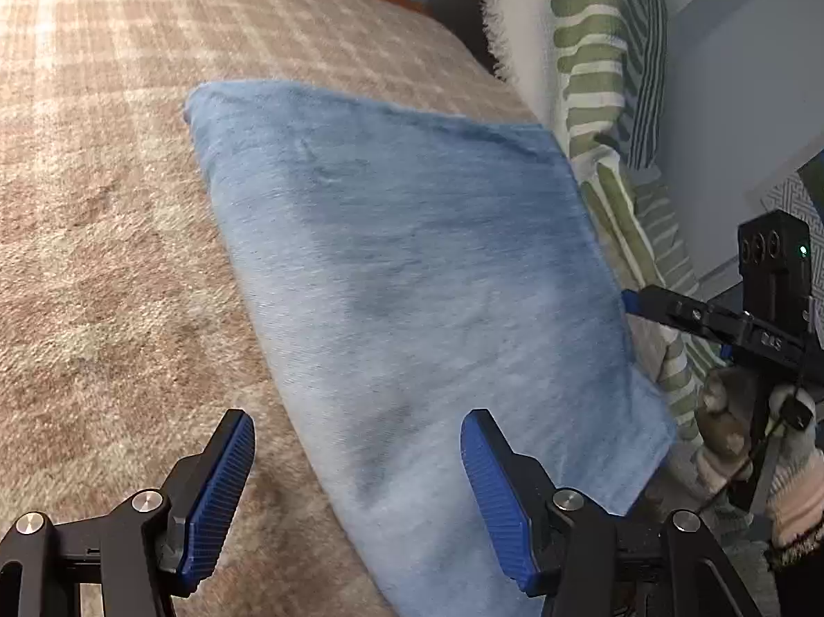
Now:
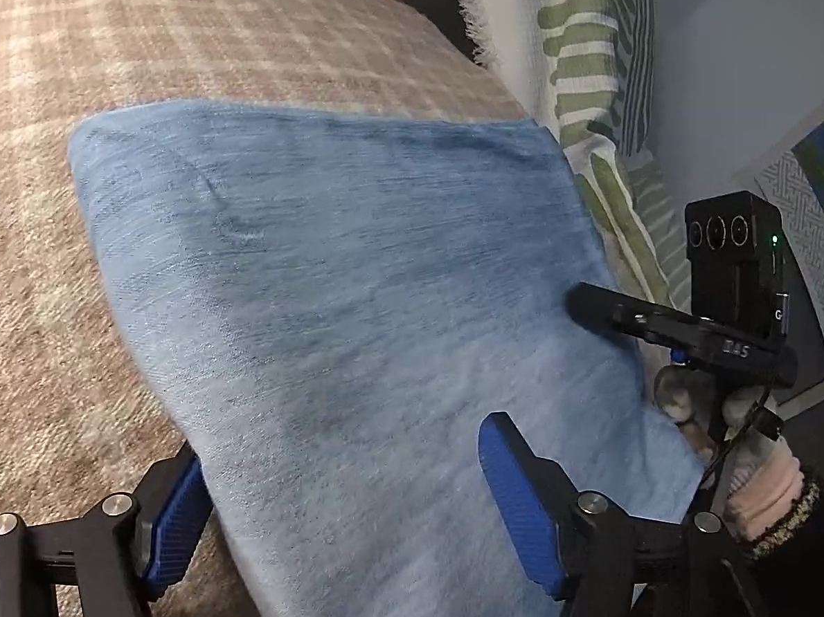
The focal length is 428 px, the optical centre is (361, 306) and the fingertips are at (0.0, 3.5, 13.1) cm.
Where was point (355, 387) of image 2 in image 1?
[397, 291]
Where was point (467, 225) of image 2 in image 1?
[482, 196]
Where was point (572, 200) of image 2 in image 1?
[569, 190]
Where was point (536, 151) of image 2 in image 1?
[541, 149]
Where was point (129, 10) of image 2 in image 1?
[207, 8]
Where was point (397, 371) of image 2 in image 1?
[428, 287]
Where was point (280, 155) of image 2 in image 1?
[351, 129]
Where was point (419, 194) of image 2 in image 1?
[447, 169]
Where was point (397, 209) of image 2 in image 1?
[430, 177]
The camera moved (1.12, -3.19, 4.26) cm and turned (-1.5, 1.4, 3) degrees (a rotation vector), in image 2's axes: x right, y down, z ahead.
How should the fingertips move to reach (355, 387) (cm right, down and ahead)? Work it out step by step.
Same point in image 1: (397, 291)
Lens distortion: small
With the camera's turn undone = (397, 291) rotated by (1.5, -1.4, -3) degrees = (385, 278)
Parallax in y = 278 - 387 = -109 px
Pixels from centre = 278 - 306 = -28 px
Depth = (focal length × move down - pixels from centre × move ahead) / parallax = (428 × (-3.19) - (-28) × 4.26) / (-109) = (-1365.32 - (-119.28)) / (-109) = -1246.04 / (-109) = 11.4 cm
Right of the camera = (x - centre x) × depth / focal length = (355 - 361) × 11.4 / 428 = -0.2 cm
Down from the camera = (y - centre y) × depth / focal length = (387 - 306) × 11.4 / 428 = 2.2 cm
From the fingertips = (right, down, depth) - fingertips = (-0.2, 2.2, 11.4) - (0.0, 3.5, 13.1) = (-0.2, -1.3, -1.7) cm
Between the fingers? maybe
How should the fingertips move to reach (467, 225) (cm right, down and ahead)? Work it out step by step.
Same point in image 1: (482, 196)
Lens distortion: too large to triangulate
Depth by eye ≈ 16.2 cm
Right of the camera ≈ 4.1 cm
Down from the camera ≈ -3.2 cm
From the fingertips = (right, down, depth) - fingertips = (4.1, -3.2, 16.2) - (0.0, 3.5, 13.1) = (4.1, -6.7, 3.1) cm
Between the fingers? no
